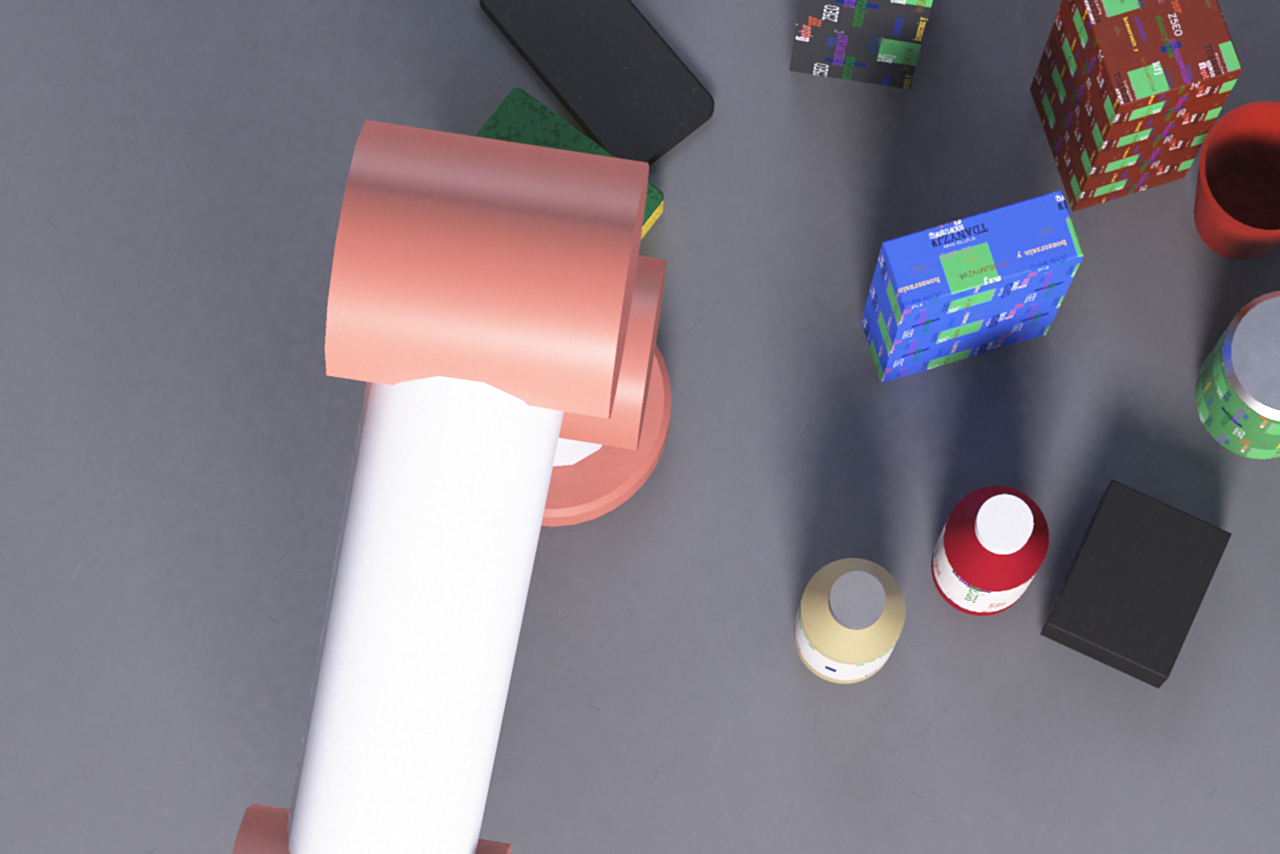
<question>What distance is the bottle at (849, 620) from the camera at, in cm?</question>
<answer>205 cm</answer>
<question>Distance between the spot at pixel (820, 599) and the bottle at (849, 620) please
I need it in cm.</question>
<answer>3 cm</answer>
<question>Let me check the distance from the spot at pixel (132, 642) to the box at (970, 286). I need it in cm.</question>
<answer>52 cm</answer>
